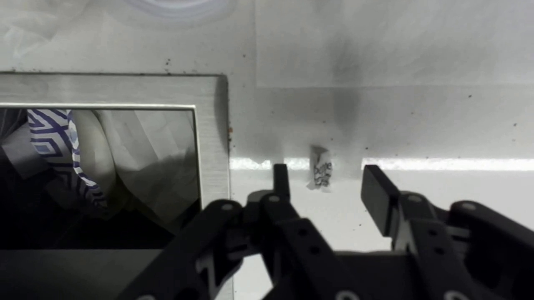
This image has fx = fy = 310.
the small white packet - width: 1.4 cm
viewer distance to the small white packet: 18.1 cm
length (the small white packet): 2.7 cm
